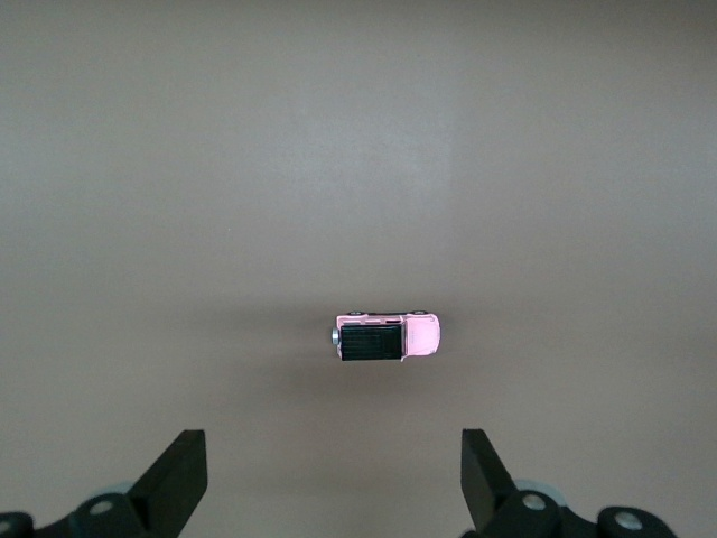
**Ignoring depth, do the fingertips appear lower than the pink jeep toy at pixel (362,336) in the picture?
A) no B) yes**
B) yes

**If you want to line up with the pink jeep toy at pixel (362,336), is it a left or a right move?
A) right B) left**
A) right

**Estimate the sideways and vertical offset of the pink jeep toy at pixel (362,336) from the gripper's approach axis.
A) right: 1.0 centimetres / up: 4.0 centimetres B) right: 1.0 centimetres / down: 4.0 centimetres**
B) right: 1.0 centimetres / down: 4.0 centimetres

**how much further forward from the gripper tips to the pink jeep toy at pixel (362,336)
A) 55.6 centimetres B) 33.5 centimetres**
B) 33.5 centimetres

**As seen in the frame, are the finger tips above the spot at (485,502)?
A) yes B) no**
A) yes

